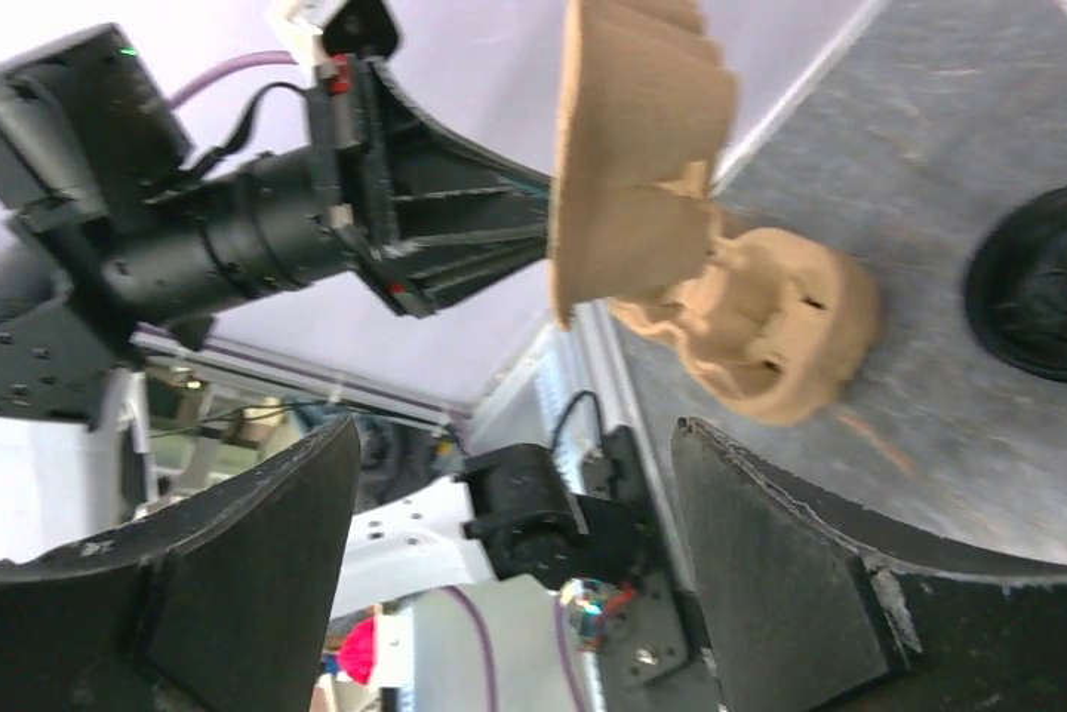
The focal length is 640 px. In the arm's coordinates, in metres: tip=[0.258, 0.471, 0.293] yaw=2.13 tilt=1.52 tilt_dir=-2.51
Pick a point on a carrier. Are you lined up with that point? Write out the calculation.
Carrier: pixel (630, 150)
Where the gripper would land if lowered straight down: (1050, 595)
Gap right in the image: about 0.039 m, after correcting for the viewing angle (in raw pixels, the point is left of the landing spot)
Gap up in the image: about 0.068 m
Image right, in the arm's axes = (cos(yaw), sin(yaw)) = (cos(2.13), sin(2.13)) = (-0.531, 0.848)
Image up, in the arm's axes = (-sin(yaw), cos(yaw)) = (-0.848, -0.531)
Move = gap right * image right + gap up * image up = 0.039 * (-0.531, 0.848) + 0.068 * (-0.848, -0.531) = (-0.078, -0.003) m
New position = tip + move = (0.258, 0.471) + (-0.078, -0.003) = (0.180, 0.468) m
Distance to move = sqrt((-0.078)^2 + (-0.003)^2) = 0.078 m
Lined up (within 0.02 m)? 0.078 >= 0.02, so no
